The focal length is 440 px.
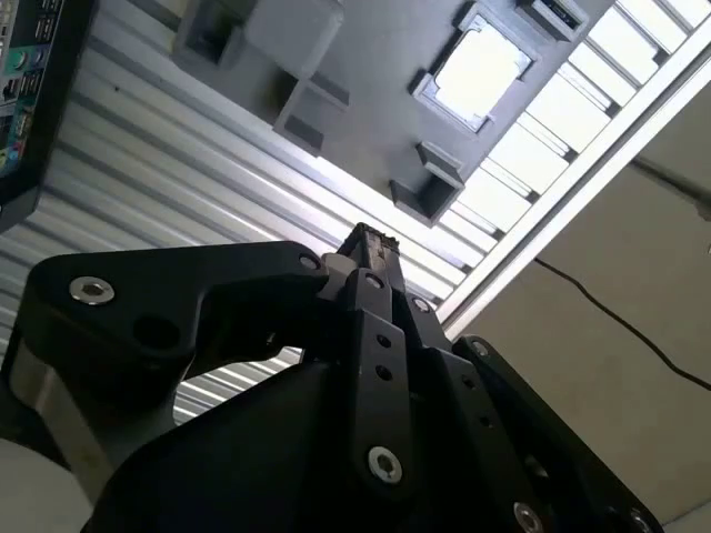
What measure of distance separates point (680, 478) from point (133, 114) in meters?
2.53

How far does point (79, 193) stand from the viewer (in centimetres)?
33.5

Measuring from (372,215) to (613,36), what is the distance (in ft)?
0.66

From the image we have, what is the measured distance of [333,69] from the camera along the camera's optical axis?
0.942ft

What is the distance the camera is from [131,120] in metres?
0.31

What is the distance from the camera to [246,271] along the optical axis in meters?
0.09

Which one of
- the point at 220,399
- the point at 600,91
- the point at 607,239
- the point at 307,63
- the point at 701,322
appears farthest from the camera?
the point at 701,322

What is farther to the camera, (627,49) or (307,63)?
(627,49)

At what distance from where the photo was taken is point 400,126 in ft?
1.01

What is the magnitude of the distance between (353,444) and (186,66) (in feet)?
0.97

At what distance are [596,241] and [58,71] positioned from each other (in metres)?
1.35

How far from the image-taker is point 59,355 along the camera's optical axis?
66mm

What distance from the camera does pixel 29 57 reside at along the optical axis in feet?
0.82

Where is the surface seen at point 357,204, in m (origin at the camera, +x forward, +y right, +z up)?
(0.345, 0.002, 0.048)

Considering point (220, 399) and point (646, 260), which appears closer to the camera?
point (220, 399)

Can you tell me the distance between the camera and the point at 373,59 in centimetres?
28.4

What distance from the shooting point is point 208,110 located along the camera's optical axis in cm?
30.5

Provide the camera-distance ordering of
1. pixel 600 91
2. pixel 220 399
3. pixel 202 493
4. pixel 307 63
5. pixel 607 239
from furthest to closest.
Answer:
1. pixel 607 239
2. pixel 220 399
3. pixel 600 91
4. pixel 307 63
5. pixel 202 493

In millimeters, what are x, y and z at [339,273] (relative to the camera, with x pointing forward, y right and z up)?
(124, -4, -2)

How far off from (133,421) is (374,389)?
0.127 feet

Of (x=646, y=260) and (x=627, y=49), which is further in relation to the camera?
(x=646, y=260)

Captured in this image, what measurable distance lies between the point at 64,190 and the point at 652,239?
145.4 centimetres

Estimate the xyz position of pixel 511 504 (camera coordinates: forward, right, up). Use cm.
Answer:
(6.7, 2.4, -3.7)
